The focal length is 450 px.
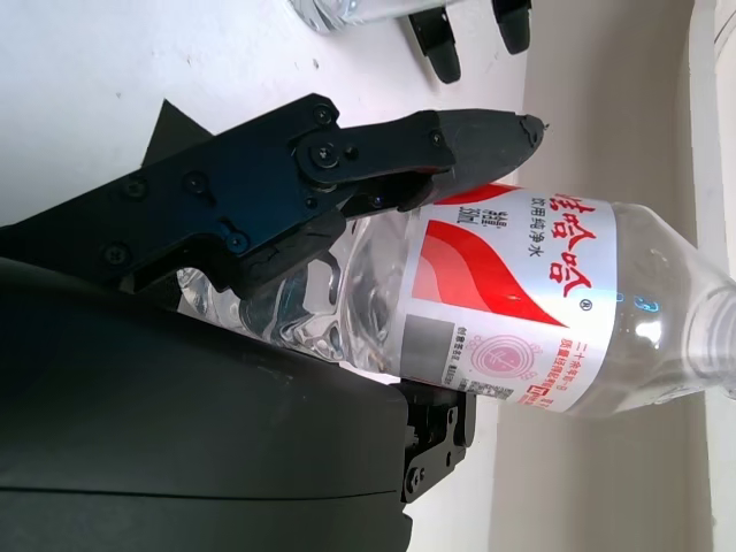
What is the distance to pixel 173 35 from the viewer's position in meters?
0.155

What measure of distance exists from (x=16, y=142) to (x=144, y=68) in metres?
0.048

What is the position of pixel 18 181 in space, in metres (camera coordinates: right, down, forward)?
(-0.093, -0.025, 0.116)

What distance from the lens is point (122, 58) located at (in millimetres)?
139

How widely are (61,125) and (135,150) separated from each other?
0.022 m

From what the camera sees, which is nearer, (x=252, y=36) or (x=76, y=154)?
(x=76, y=154)

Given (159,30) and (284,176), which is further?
(159,30)

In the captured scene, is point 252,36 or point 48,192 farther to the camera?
point 252,36

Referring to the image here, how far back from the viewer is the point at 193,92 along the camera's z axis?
163mm

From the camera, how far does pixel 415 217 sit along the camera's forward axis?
0.342 feet

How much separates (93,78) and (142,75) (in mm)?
17

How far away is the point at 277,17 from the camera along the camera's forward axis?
0.202 m

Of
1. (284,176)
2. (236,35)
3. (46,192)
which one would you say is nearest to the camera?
(284,176)

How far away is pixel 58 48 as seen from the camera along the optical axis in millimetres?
123

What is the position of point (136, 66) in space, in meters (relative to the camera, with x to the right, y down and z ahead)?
(-0.077, -0.067, 0.143)

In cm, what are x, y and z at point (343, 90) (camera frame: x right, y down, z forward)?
(-1.9, -10.4, 25.2)

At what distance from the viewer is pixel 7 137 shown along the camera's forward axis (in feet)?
0.372

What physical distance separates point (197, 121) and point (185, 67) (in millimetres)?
18

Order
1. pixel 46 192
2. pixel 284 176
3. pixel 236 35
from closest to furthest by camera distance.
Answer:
pixel 284 176, pixel 46 192, pixel 236 35

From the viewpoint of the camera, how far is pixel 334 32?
24.1 centimetres

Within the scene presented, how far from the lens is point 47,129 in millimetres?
121

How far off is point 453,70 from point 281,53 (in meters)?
0.187

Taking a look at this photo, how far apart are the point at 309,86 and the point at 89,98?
4.54 inches
